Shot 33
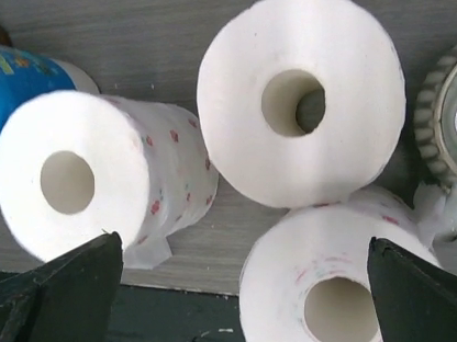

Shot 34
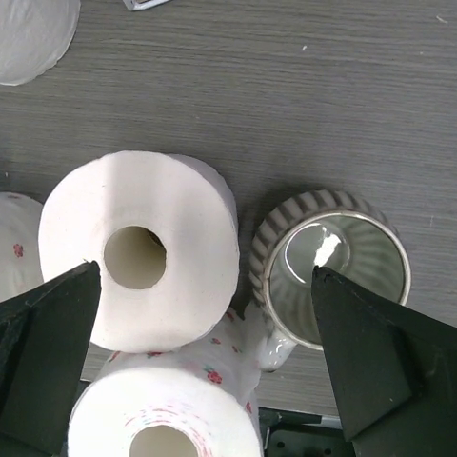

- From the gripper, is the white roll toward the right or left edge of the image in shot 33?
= right
